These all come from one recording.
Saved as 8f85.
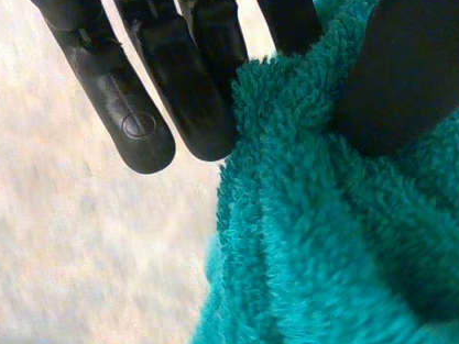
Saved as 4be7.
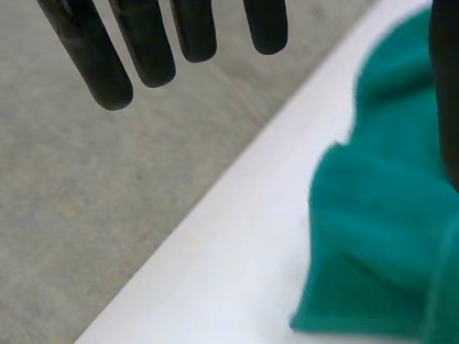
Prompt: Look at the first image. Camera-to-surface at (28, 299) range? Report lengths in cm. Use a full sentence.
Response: The estimated depth of the surface at (28, 299) from the camera is 44.1 centimetres.

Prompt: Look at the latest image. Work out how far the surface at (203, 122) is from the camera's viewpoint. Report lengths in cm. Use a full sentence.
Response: Looking through the camera, the surface at (203, 122) is about 71.5 centimetres away.

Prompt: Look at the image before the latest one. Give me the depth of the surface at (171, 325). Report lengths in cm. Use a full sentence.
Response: In camera coordinates, the surface at (171, 325) has a depth of 46.2 centimetres.

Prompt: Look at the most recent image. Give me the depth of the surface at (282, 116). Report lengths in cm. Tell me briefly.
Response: The depth of the surface at (282, 116) is 72.1 centimetres.

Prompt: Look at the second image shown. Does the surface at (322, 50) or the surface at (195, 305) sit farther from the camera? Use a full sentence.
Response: Of the surface at (322, 50) and the surface at (195, 305), the more remote from the camera is the surface at (322, 50).

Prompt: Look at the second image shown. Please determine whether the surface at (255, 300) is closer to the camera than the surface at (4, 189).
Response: Yes.

